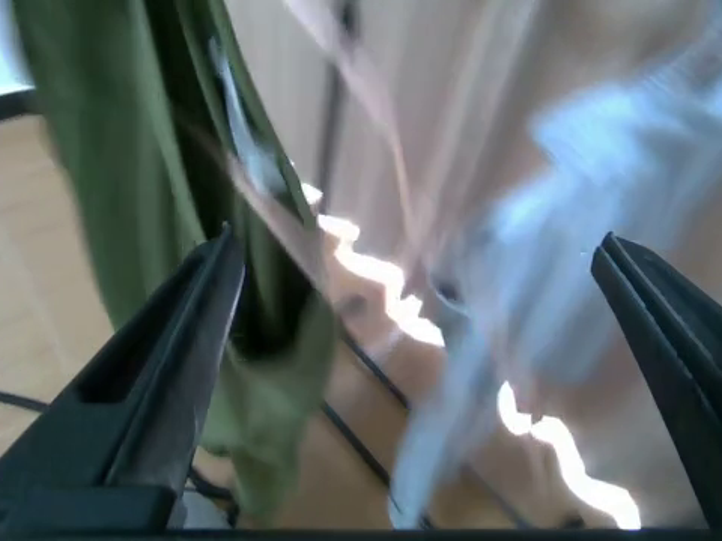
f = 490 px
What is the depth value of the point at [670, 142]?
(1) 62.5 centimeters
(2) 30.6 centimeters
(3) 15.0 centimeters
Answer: 2
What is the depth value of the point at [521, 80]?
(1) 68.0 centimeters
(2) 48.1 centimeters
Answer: 1
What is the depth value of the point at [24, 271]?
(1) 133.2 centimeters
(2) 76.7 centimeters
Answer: 1
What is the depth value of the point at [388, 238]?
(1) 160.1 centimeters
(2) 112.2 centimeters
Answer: 2
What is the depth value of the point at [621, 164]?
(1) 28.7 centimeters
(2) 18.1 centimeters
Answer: 1
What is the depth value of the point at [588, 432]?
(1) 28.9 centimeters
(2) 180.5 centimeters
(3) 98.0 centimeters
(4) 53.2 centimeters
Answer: 3
